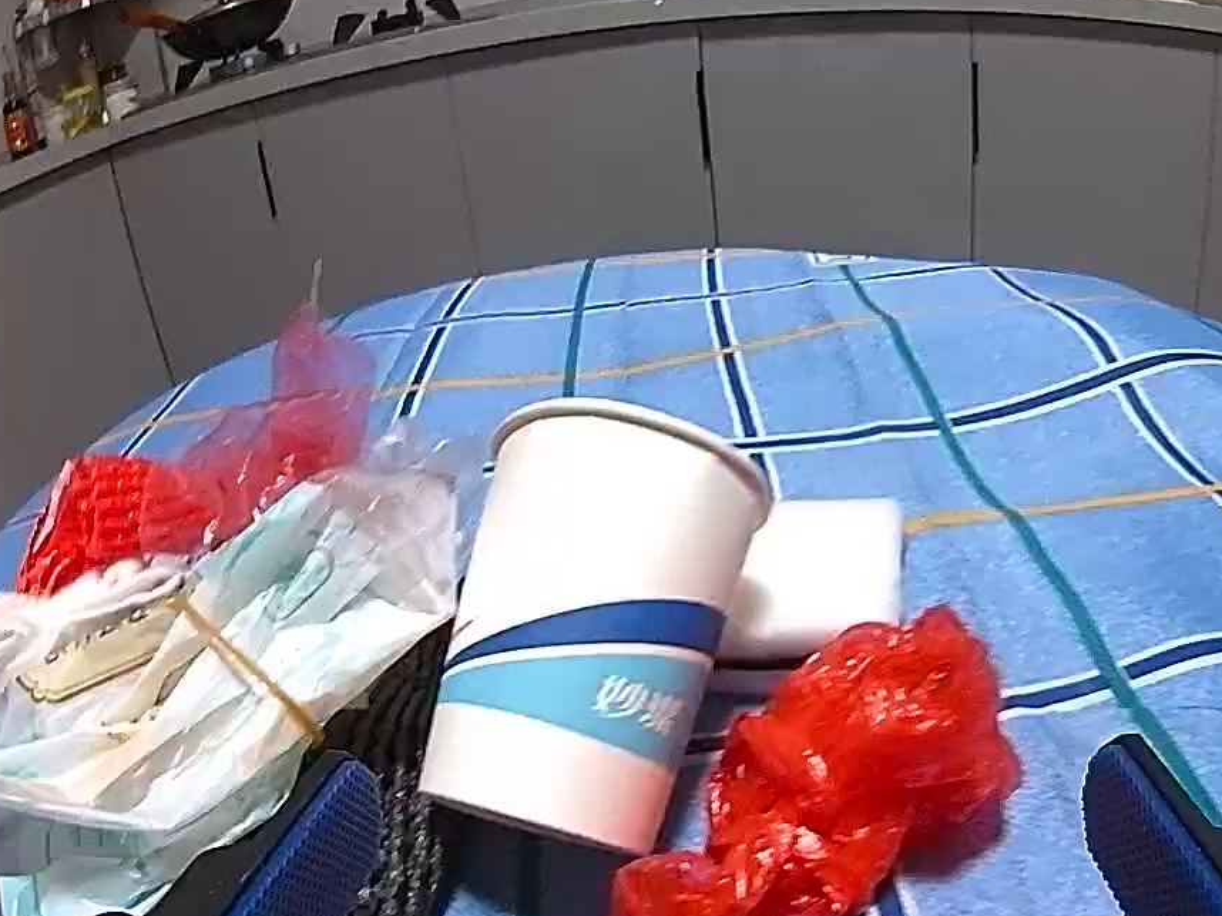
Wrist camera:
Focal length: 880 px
the paper cup, width
roughly 0.055 m

Give me the longest visible dimension of the paper cup.
roughly 0.089 m

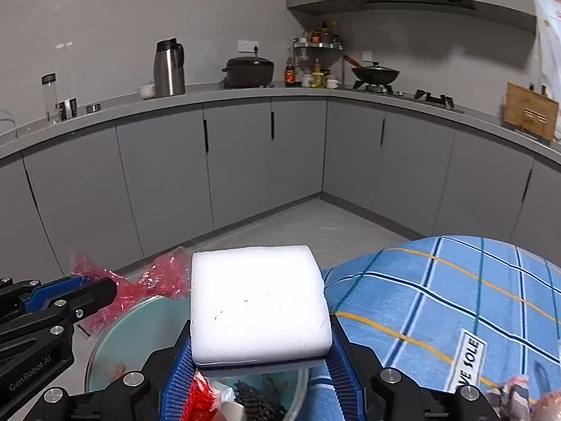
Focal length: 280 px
the white foam block, width
roughly 0.054 m

